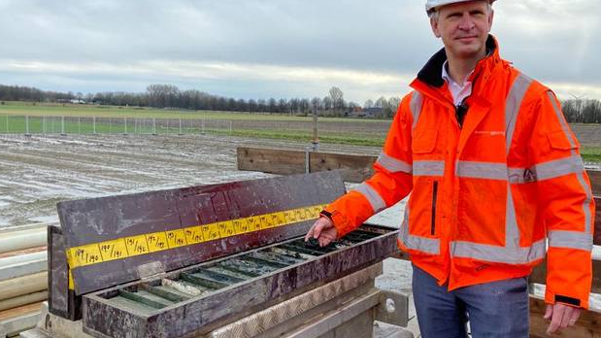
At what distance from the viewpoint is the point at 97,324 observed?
2.11 m

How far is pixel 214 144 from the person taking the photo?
1309 inches

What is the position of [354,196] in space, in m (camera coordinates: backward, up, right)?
(-2.66, -0.14, 0.27)

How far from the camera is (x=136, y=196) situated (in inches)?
101

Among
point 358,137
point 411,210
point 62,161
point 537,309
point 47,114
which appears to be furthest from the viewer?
point 47,114

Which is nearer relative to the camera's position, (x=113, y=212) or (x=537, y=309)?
(x=113, y=212)

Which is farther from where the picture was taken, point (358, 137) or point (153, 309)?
point (358, 137)

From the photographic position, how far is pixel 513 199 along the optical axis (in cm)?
209

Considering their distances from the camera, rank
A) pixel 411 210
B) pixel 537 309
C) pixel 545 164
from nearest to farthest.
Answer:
pixel 545 164, pixel 411 210, pixel 537 309

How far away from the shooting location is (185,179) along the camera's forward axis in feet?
54.2

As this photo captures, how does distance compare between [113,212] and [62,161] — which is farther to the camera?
[62,161]

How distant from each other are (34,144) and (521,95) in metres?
32.2

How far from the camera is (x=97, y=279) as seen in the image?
7.62 ft

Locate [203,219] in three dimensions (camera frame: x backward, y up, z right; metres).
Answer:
(-2.82, -0.26, -0.51)

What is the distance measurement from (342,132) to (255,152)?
44.4m

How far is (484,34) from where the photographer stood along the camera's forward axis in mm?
2161

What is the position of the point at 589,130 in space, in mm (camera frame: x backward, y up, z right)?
(-57150, 4209, 31782)

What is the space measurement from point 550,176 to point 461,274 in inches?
20.8

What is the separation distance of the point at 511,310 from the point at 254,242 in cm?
146

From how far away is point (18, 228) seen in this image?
4.94 metres

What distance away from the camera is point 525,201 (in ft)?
6.97

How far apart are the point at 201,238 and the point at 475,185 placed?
141cm

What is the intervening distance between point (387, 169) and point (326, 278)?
0.66 m
